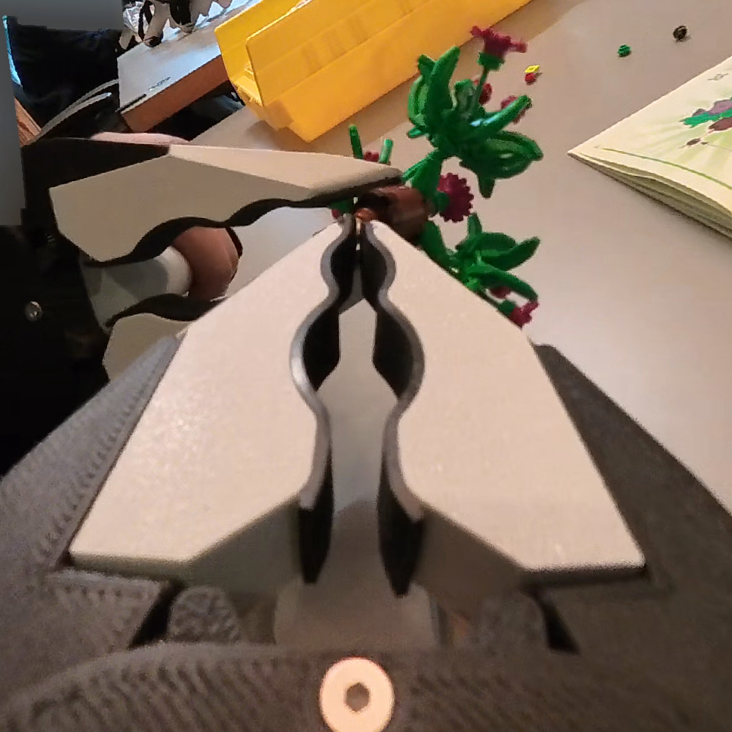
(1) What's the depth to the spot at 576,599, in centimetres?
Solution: around 6.5 centimetres
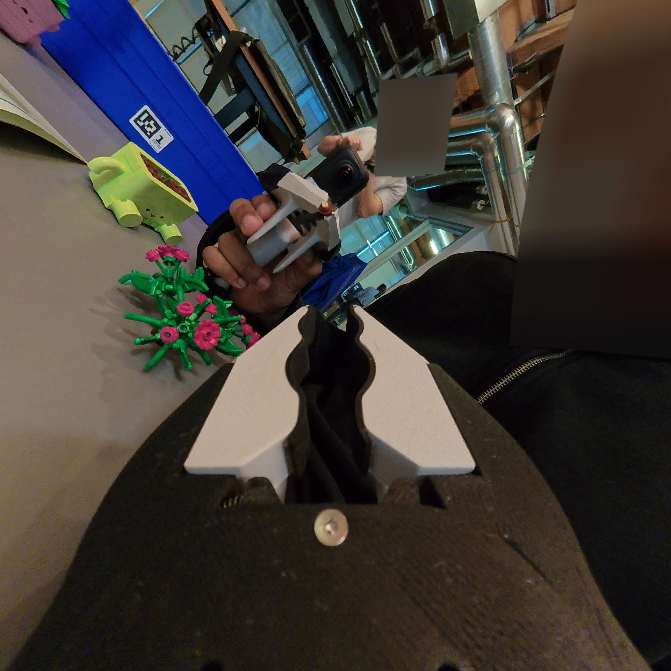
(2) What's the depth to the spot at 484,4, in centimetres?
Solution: around 190.2 centimetres
